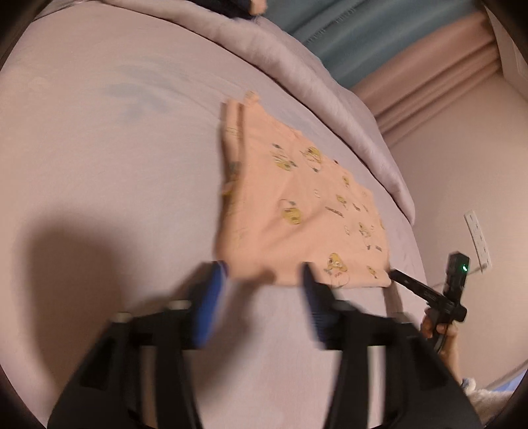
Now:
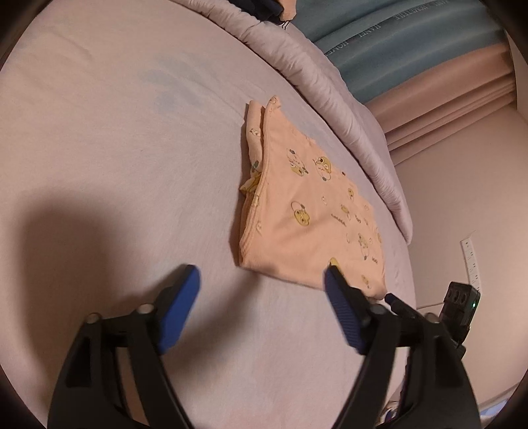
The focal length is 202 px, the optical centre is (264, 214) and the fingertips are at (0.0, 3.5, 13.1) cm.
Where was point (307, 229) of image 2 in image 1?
[300, 227]
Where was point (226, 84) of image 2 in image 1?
[198, 85]
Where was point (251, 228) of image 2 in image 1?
[235, 236]
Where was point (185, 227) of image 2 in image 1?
[163, 245]
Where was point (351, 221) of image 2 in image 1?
[349, 211]
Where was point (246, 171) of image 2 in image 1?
[226, 175]
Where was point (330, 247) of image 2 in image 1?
[328, 242]
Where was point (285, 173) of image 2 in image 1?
[270, 171]
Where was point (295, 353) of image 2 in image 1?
[302, 361]
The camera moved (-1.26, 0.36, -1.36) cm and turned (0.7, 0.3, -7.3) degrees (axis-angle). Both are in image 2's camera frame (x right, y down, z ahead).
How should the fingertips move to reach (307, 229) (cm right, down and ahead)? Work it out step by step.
Match in image 1: (300, 227)
Lens distortion: small
Corrected for the turn = (300, 227) rotated by (-0.7, -0.3, 7.3) degrees = (297, 234)
Parallax in x = 297 - 307 = -10 px
Pixels from centre = 297 - 264 = 33 px
Depth = (focal length · move right - pixels from centre · move ahead) / parallax = (202 · (-1.26) - 33 · (-1.36)) / (-10) = (-254.52 - (-44.88)) / (-10) = -209.64 / (-10) = 21.0 cm
Right of the camera = (x - centre x) · depth / focal length = (307 - 264) · 21.0 / 202 = 4.5 cm
Down from the camera = (y - centre y) · depth / focal length = (229 - 214) · 21.0 / 202 = 1.6 cm
Offset = (right, down, depth) - fingertips = (4.5, 1.6, 21.0) - (0.0, 3.5, 13.1) = (4.5, -1.9, 7.9) cm
If I closed now, would that point be between the fingertips? no
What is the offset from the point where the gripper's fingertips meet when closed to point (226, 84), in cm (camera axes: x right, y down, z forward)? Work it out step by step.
Match in image 1: (198, 85)
Lens distortion: too large to triangulate
Depth ≈ 22.1 cm
Right of the camera ≈ -5.0 cm
Down from the camera ≈ -17.0 cm
Offset = (right, down, depth) - fingertips = (-5.0, -17.0, 22.1) - (0.0, 3.5, 13.1) = (-5.0, -20.5, 9.0) cm
If I closed now, would that point be between the fingertips? no
